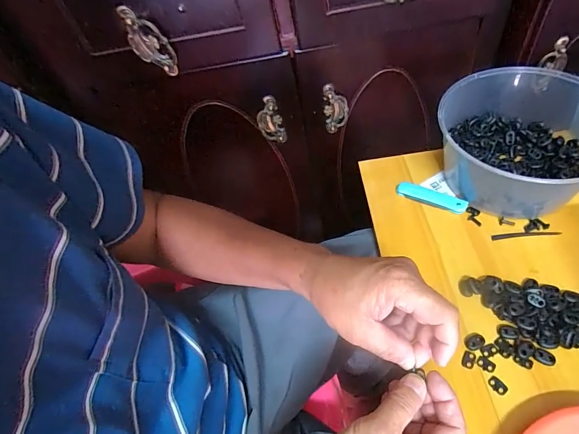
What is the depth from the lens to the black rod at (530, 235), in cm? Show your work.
Opposite edges: (491, 238), (560, 231)
Real span across the view ≈ 9.2 cm
Apparent span = sqrt((560 - 491)^2 + (238 - 231)^2) = 69 px
Focal length ≈ 340 px
Depth = focal length * real span / apparent span = 340 * 9.2 / 69 = 45.3 cm
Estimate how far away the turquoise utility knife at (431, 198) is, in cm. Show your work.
Opposite edges: (396, 186), (467, 209)
Real span across the view ≈ 10.7 cm
Apparent span = sqrt((467 - 396)^2 + (209 - 186)^2) = 75 px
Depth = focal length * real span / apparent span = 340 * 10.7 / 75 = 48.5 cm
